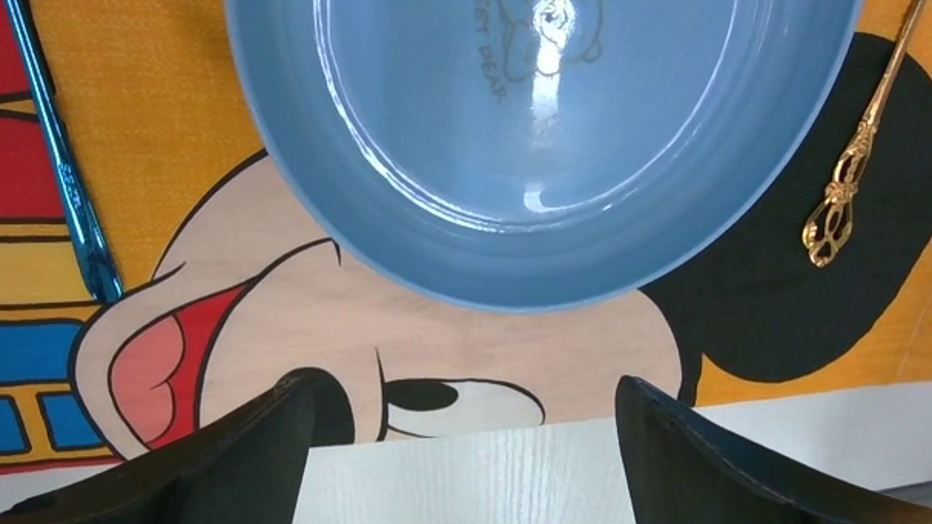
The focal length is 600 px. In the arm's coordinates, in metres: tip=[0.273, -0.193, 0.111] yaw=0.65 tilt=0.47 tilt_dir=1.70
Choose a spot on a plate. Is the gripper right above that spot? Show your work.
Plate: at (522, 128)
Going straight down, the gripper lands at: (414, 282)
Error right in the picture ≈ 0.044 m
Error up in the picture ≈ 0.047 m
Picture right, in the arm's axes = (cos(yaw), sin(yaw)) = (cos(0.65), sin(0.65)) = (0.796, 0.605)
Picture up, in the arm's axes = (-sin(yaw), cos(yaw)) = (-0.605, 0.796)
Move = error right · picture right + error up · picture up = 0.044 · (0.796, 0.605) + 0.047 · (-0.605, 0.796) = (0.007, 0.064) m
Target = tip + move = (0.273, -0.193) + (0.007, 0.064) = (0.280, -0.129) m
Length of the move = √(0.007² + 0.064²) = 0.064 m
Lined up (within 0.02 m)? 0.064 ≥ 0.02, so no
